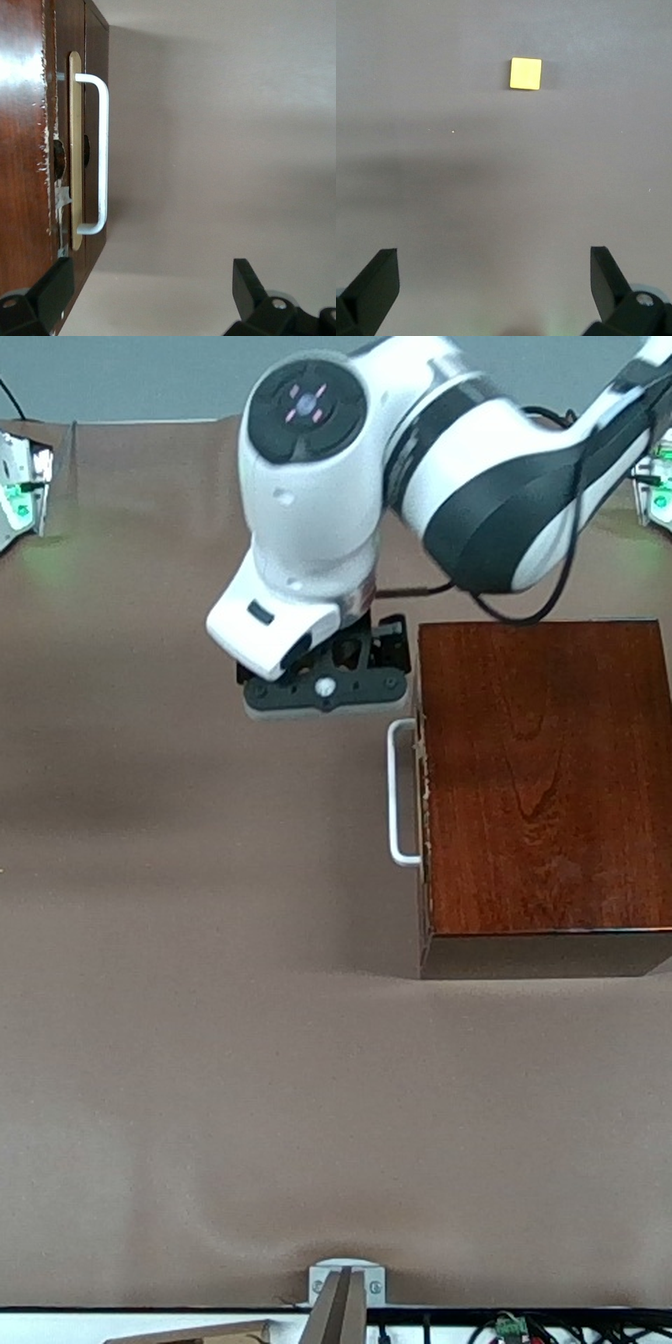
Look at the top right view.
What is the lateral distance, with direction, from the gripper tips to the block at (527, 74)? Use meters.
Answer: 0.033 m right, roughly.
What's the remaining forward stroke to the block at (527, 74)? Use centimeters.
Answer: Still 40.1 cm.
